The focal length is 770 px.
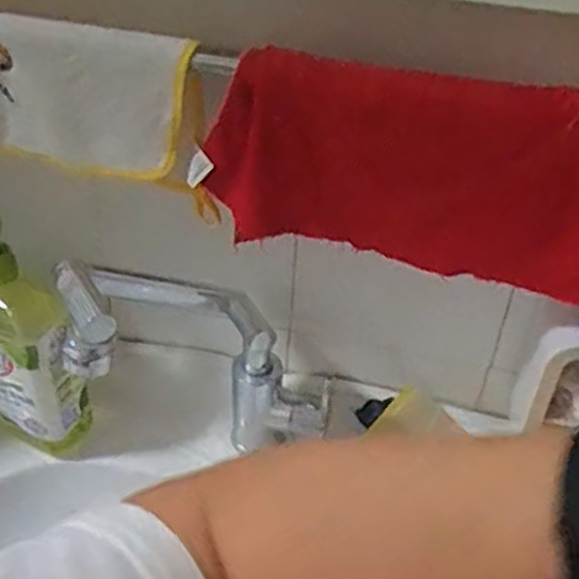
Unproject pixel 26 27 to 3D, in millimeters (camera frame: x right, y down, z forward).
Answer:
(-185, -184, 536)

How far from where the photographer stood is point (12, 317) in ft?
2.16

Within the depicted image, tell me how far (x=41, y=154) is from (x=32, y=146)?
11mm

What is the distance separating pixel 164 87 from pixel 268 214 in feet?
0.42

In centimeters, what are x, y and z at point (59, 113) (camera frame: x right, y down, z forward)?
(-17.6, -13.4, 58.3)

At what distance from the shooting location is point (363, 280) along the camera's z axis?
77.5 cm

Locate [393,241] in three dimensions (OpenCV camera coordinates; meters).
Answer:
(0.080, -0.037, 0.596)

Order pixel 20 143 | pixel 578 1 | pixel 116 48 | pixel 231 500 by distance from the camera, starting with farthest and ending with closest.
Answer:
pixel 20 143
pixel 116 48
pixel 578 1
pixel 231 500

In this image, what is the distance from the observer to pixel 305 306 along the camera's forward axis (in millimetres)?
778

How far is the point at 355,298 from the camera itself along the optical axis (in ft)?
2.58

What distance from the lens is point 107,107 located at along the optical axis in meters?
0.57

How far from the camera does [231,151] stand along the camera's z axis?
582mm

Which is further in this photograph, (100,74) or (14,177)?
(14,177)

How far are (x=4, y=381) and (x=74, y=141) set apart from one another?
0.814ft

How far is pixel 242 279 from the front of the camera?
738 millimetres

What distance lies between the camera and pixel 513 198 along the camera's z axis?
554mm

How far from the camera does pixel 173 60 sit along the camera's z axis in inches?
20.84

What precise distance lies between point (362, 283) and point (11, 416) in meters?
0.37

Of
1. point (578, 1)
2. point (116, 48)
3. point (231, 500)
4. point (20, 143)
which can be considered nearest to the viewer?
point (231, 500)

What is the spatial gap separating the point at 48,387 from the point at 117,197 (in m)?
0.20

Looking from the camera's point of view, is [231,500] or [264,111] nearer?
[231,500]

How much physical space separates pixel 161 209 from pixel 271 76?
16.0 cm
